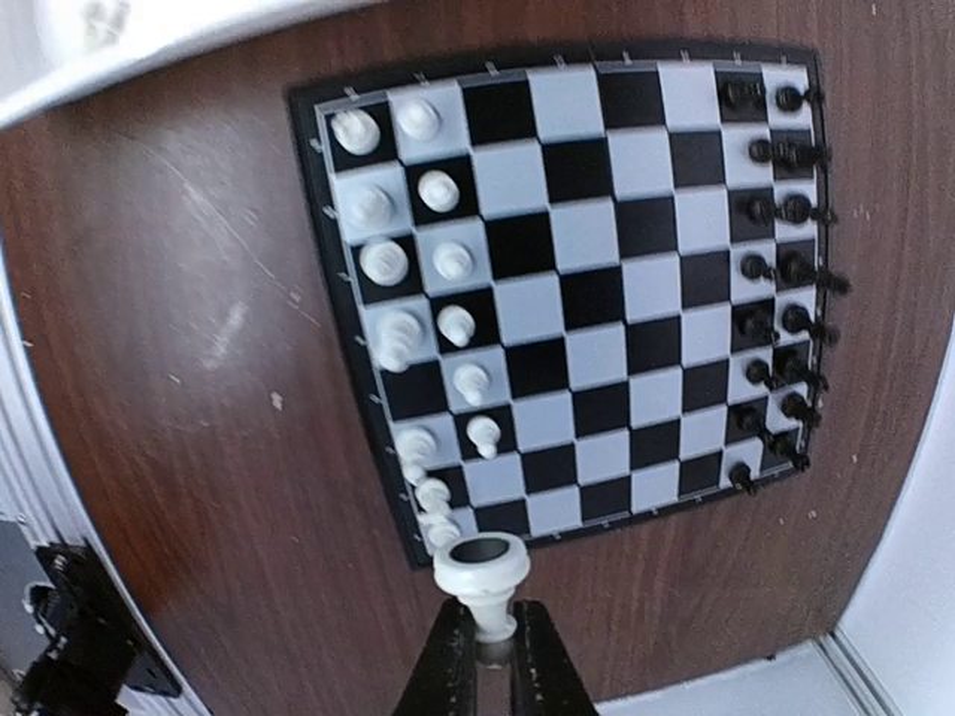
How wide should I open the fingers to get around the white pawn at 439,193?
2.0 cm

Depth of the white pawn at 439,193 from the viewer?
21.6 cm

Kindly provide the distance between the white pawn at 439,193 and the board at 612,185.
8.2 cm

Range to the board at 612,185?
22.6 cm

